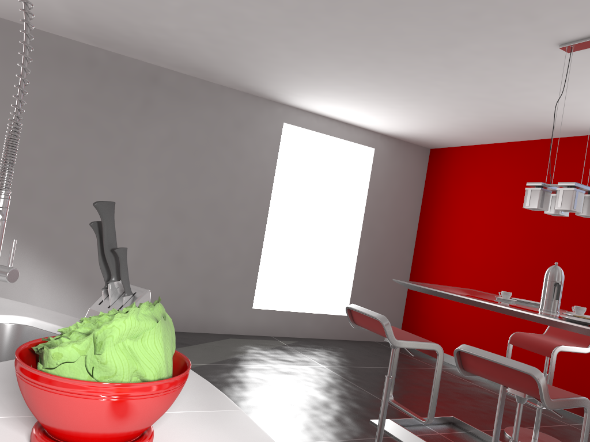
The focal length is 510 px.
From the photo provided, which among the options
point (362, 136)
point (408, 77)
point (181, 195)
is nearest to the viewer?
point (408, 77)

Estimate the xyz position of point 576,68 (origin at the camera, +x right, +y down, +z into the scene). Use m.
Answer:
(1.89, -1.02, 3.42)

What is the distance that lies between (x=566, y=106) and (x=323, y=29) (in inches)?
86.5

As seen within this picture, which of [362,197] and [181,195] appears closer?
[181,195]

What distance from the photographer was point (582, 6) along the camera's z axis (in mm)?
2632

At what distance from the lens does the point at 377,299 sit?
6.51 meters

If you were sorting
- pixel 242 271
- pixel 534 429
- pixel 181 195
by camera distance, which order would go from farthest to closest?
pixel 242 271, pixel 181 195, pixel 534 429

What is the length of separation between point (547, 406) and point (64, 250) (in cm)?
416

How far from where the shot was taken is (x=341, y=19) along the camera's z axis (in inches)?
128

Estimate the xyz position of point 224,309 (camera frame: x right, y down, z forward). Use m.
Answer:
(-0.76, 0.96, 5.50)

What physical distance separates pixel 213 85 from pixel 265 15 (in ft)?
6.58

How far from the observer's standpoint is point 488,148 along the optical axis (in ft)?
19.5

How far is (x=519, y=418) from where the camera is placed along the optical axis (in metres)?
2.16

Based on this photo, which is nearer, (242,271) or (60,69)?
(60,69)

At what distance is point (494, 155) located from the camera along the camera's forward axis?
5.86 metres

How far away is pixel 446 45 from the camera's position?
3.39 m

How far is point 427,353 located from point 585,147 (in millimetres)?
3237

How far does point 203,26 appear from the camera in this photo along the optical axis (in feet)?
12.4

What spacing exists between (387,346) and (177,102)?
12.5ft

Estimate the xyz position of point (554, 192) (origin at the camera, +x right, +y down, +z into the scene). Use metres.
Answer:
(1.59, -0.17, 3.13)

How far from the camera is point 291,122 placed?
5757 millimetres

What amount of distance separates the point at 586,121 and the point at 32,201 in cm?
495

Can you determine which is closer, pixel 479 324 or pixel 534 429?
pixel 534 429
